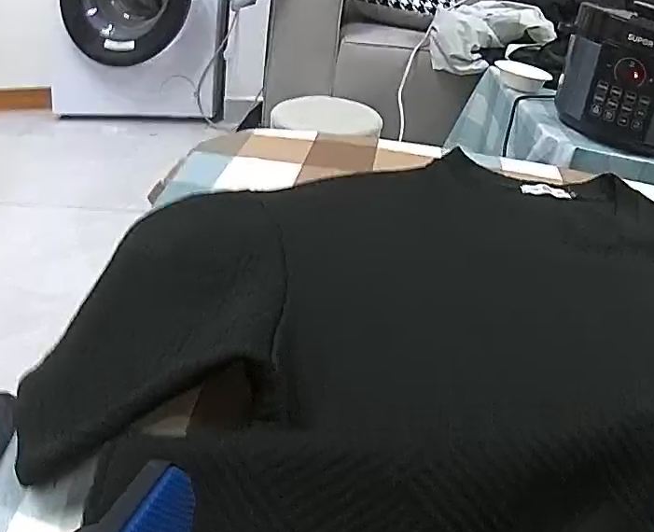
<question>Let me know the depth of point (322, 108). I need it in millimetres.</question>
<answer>1772 mm</answer>
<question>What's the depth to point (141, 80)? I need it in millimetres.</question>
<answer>2075 mm</answer>
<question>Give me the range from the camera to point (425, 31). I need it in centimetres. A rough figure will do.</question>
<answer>189 cm</answer>
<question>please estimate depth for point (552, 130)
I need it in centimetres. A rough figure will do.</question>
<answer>118 cm</answer>
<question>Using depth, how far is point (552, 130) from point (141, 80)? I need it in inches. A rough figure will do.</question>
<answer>62 in</answer>
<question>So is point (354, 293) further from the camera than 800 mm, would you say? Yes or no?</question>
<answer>no</answer>
